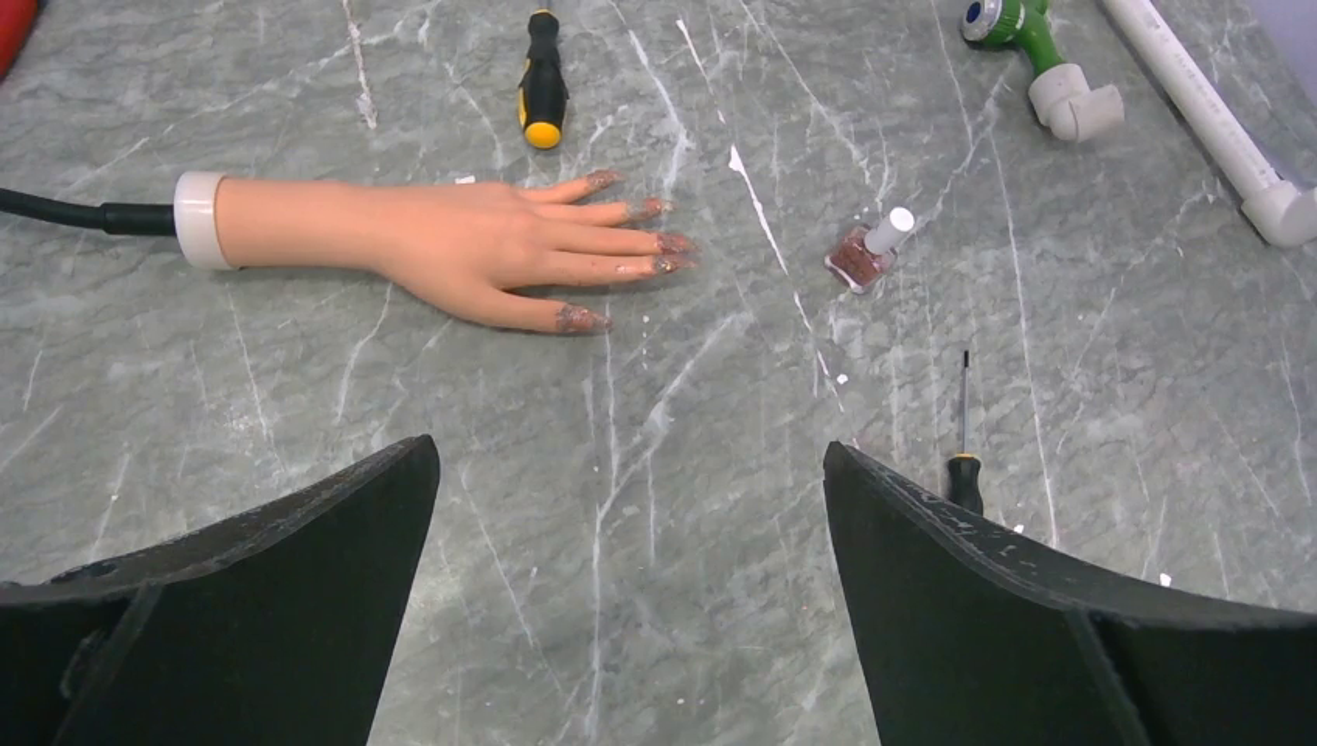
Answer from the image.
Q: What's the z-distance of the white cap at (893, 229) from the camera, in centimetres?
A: Around 38.2cm.
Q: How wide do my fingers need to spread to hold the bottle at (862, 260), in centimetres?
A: 3.6cm wide.
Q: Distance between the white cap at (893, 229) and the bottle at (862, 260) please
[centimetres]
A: 4.6cm or so.
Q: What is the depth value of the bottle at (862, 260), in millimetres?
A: It's about 426mm away.
